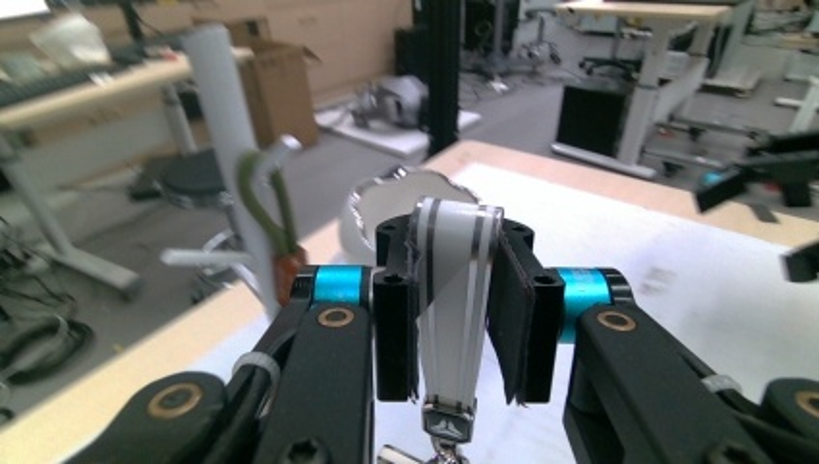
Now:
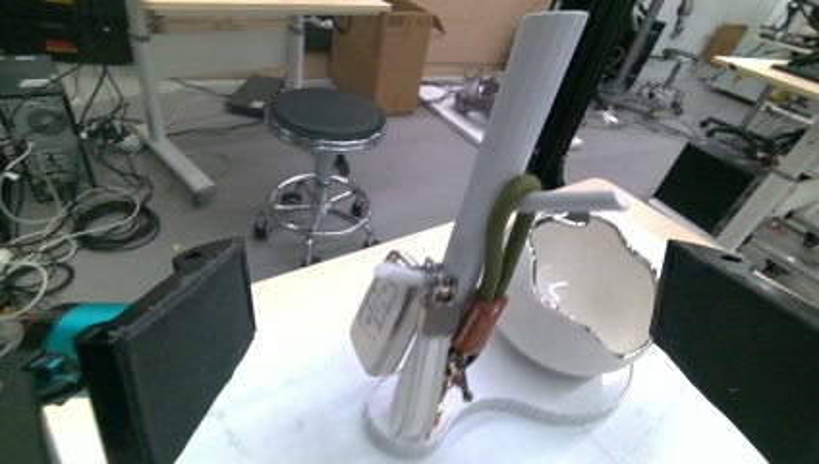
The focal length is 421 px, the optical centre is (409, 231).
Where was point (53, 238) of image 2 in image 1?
out of view
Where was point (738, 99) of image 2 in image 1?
[603, 34]
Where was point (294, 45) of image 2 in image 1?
[175, 116]
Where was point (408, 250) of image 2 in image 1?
hidden
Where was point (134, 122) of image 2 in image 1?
[33, 244]
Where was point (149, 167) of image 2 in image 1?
[64, 281]
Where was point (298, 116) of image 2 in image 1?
[191, 181]
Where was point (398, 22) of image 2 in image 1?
[271, 64]
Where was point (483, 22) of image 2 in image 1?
[355, 38]
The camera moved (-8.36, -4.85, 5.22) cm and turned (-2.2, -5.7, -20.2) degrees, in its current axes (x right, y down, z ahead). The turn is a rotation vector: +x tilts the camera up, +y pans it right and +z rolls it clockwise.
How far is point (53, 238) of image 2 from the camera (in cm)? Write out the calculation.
In image 1: out of view, so can't triangulate
Estimated depth ≈ 114.9 cm
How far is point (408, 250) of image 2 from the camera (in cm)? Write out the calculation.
In image 1: hidden, so can't triangulate
Estimated depth ≈ 45.3 cm
